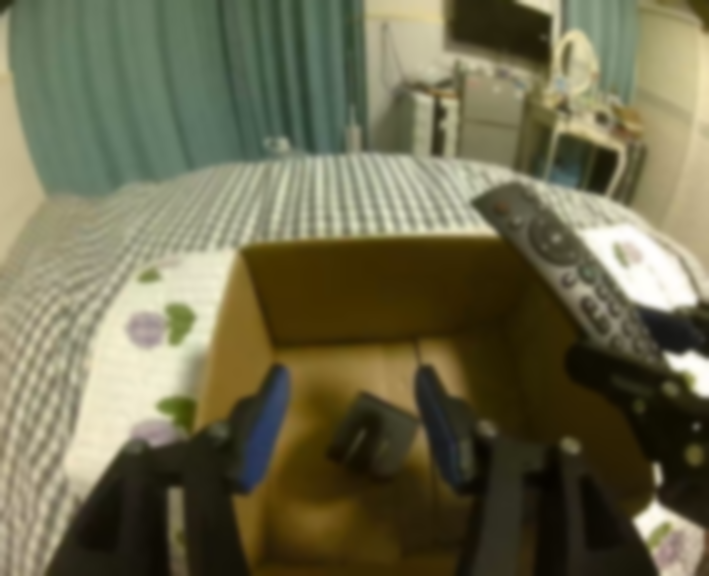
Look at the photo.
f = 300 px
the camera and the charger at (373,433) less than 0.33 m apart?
Yep
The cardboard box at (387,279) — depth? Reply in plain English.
Seen from the camera, the cardboard box at (387,279) lies at a depth of 0.190 m.
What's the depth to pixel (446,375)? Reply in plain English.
Measured from the camera, pixel (446,375) is 0.228 m away.
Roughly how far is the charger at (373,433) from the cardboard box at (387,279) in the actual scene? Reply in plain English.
The direct distance between the charger at (373,433) and the cardboard box at (387,279) works out to 0.097 m.
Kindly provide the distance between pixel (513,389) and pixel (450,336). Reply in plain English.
The direct distance between pixel (513,389) and pixel (450,336) works out to 0.074 m.
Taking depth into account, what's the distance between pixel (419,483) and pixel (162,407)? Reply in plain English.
A string stretched from pixel (419,483) to pixel (162,407) would measure 0.200 m.
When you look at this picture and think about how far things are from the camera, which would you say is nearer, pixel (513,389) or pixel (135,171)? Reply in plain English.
Of pixel (513,389) and pixel (135,171), nearest the camera position is pixel (513,389).
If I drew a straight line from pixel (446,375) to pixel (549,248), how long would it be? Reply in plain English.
The segment joining pixel (446,375) and pixel (549,248) has a length of 0.151 m.
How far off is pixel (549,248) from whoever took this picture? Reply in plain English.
The z-distance from the camera to pixel (549,248) is 0.104 m.
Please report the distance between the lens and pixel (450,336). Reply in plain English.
Relative to the camera, pixel (450,336) sits at a depth of 0.248 m.
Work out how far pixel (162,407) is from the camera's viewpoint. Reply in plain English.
Along the camera's viewing axis, pixel (162,407) is 0.183 m out.
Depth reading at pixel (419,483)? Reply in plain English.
From where the picture was taken, pixel (419,483) is about 0.172 m away.
